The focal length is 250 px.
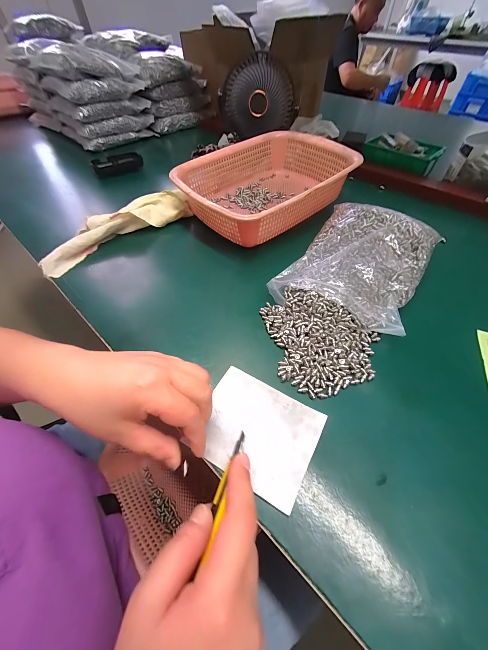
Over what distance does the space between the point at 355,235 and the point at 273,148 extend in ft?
1.042

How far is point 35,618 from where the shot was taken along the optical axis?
14.7 centimetres

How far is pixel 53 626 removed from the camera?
0.493 feet

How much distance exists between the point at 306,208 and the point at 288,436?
35.4 centimetres

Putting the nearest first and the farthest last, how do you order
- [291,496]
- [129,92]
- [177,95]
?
[291,496] < [129,92] < [177,95]

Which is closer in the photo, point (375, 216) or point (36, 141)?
point (375, 216)

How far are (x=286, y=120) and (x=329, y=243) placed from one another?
0.352 metres

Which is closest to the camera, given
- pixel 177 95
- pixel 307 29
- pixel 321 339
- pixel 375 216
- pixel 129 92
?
pixel 321 339

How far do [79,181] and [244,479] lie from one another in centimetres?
103.2

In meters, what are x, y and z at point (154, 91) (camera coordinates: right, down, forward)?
(-0.246, -0.643, 0.688)

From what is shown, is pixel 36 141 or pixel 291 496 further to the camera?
pixel 36 141

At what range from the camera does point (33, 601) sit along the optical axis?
150mm

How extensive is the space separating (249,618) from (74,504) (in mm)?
158

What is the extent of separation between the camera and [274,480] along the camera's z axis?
0.695ft

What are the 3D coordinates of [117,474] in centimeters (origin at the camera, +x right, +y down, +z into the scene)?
(-19.0, 22.5, 37.6)

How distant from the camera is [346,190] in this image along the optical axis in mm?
588

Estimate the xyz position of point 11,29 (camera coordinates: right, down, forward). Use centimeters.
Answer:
(-90.0, -114.5, 97.0)

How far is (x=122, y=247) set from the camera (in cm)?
43.6

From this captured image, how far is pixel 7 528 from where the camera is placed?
160 millimetres

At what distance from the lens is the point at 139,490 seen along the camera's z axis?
15.37 inches

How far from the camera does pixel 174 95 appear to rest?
0.727 meters

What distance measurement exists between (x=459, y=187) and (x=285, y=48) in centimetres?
52.0
